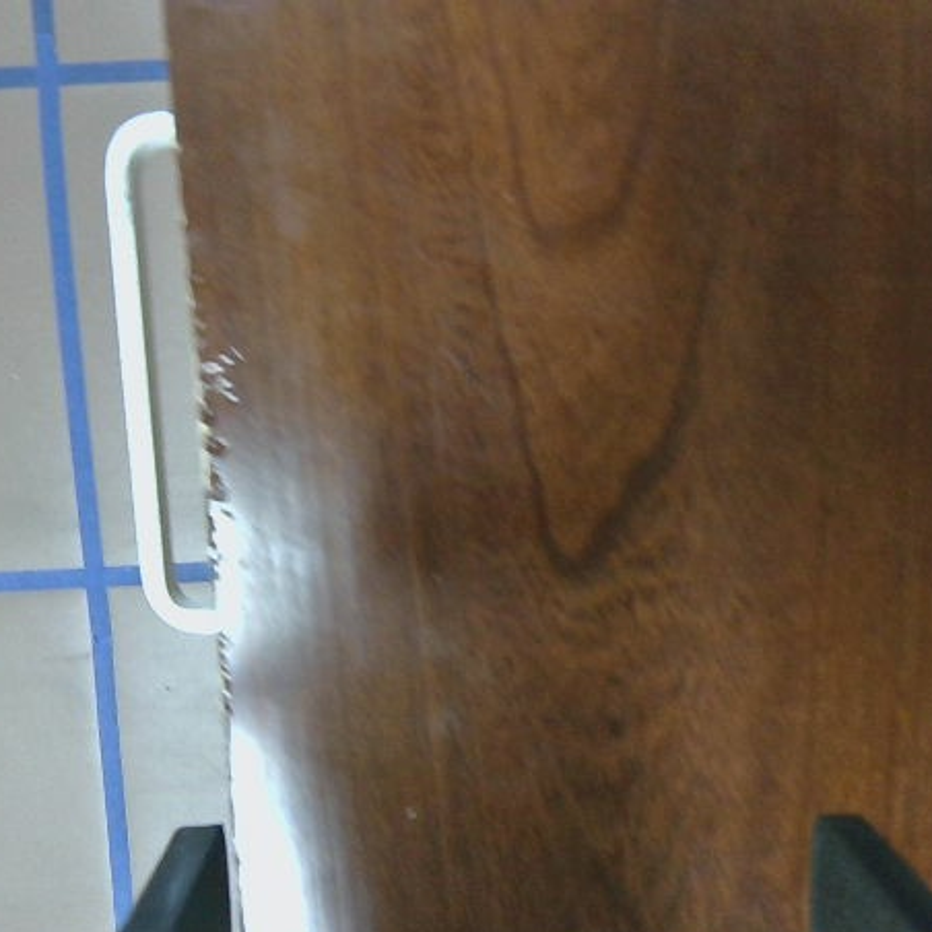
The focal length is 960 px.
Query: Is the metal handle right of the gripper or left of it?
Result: Left.
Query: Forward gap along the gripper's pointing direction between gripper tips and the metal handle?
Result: Approx. 161 mm.
